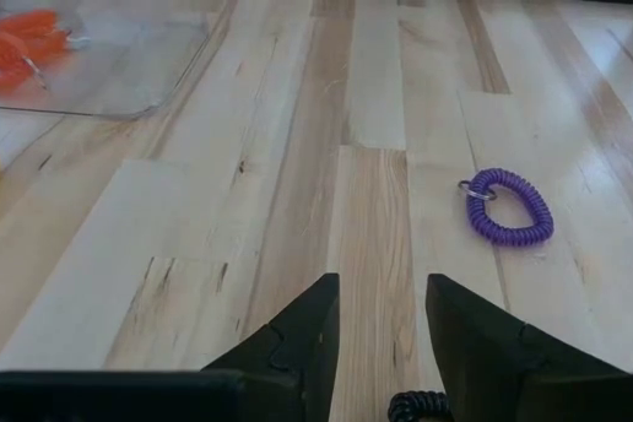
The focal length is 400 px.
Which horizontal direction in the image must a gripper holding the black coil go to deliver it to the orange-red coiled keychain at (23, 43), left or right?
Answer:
Left.
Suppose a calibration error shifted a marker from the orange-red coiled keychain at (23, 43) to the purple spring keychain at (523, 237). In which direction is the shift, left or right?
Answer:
Right.
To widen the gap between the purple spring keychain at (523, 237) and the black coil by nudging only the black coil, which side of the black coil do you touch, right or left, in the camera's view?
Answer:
Right.
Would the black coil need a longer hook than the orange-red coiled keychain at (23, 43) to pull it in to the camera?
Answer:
No.
